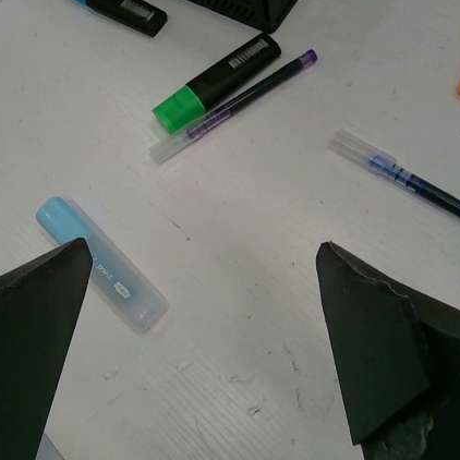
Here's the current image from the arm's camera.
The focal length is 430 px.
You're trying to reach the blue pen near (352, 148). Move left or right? Right
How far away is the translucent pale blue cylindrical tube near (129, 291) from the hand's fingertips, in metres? ~0.157 m
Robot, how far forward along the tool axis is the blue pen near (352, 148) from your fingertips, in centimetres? ~13.1 cm
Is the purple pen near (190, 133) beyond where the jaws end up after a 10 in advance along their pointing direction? No
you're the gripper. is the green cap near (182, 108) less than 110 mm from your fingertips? No
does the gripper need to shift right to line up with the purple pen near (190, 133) No
